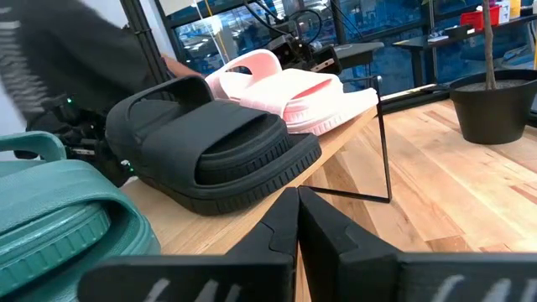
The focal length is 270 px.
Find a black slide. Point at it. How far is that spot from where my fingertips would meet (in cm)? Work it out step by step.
Where the fingertips would meet: pixel (300, 197), depth ≈ 10.9 cm
Black slide: pixel (211, 150), depth ≈ 19.3 cm
Ahead = object depth - fingertip depth = 19.3 - 10.9 = 8.4 cm
Right of the fingertips ≈ -5.4 cm
Down from the fingertips ≈ -1.9 cm
Distance = sqrt(ahead^2 + right^2 + down^2) = sqrt(8.4^2 + (-5.4)^2 + (-1.9)^2) = 10.2 cm
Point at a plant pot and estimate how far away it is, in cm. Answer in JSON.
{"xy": [492, 110], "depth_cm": 42.1}
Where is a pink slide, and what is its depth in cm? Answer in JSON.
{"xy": [299, 95], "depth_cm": 27.4}
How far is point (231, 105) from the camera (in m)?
0.249
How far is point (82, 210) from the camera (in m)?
0.140
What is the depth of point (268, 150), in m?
0.192
